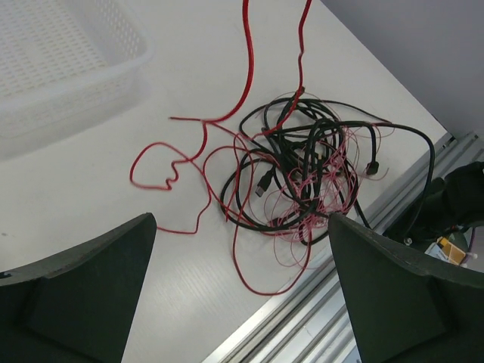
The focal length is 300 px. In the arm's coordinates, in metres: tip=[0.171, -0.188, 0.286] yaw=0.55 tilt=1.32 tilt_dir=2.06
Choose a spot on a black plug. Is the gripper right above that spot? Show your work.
Black plug: pixel (262, 185)
Going straight down, the gripper lands at: (191, 284)
Error right in the picture ≈ 0.095 m
Error up in the picture ≈ 0.143 m
Picture right, in the arm's axes = (cos(yaw), sin(yaw)) = (cos(0.55), sin(0.55)) = (0.853, 0.523)
Picture up, in the arm's axes = (-sin(yaw), cos(yaw)) = (-0.523, 0.853)
Move = error right * picture right + error up * picture up = 0.095 * (0.853, 0.523) + 0.143 * (-0.523, 0.853) = (0.006, 0.172) m
Target = tip + move = (0.171, -0.188) + (0.006, 0.172) = (0.177, -0.016) m
Length of the move = sqrt(0.006^2 + 0.172^2) = 0.172 m
Lined up (within 0.02 m)? 0.172 >= 0.02, so no
